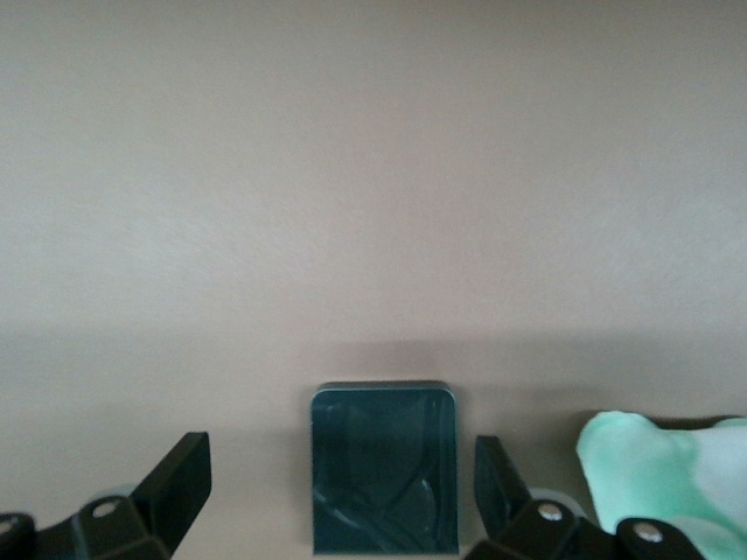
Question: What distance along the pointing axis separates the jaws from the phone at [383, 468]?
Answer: Roughly 5.7 cm ahead of the tips.

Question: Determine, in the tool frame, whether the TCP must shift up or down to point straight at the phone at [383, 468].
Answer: It's down.

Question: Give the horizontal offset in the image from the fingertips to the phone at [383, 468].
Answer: Best guess: 1.5 cm right.

